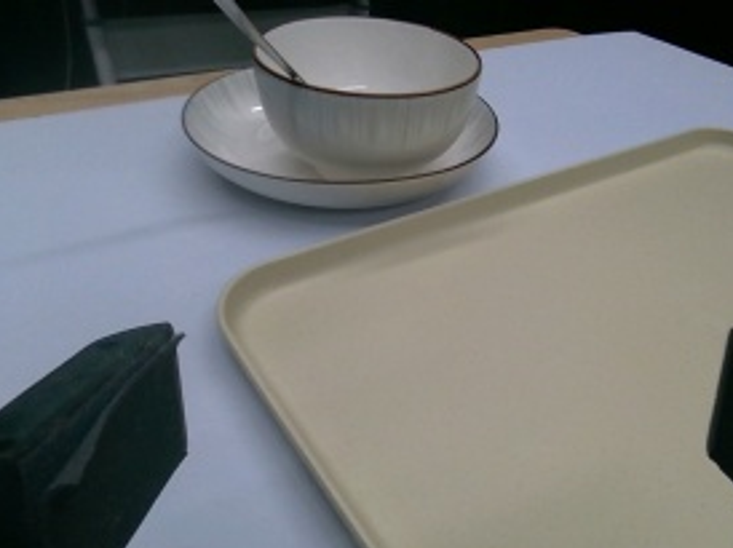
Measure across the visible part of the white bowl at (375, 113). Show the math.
True size ≈ 10.2 cm
Edge pixels: (260, 92), (474, 92)
Size in the image = 474 - 260 = 214 px
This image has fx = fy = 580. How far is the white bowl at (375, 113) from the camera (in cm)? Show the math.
Depth = focal length · true size / size in the image = 580 · 10.2 / 214 = 27.6 cm
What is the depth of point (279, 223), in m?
0.305
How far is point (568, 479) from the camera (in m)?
0.196
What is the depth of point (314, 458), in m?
0.182
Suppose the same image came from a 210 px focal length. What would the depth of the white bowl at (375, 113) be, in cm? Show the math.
Depth = focal length · true size / size in the image = 210 · 10.2 / 214 = 10.0 cm
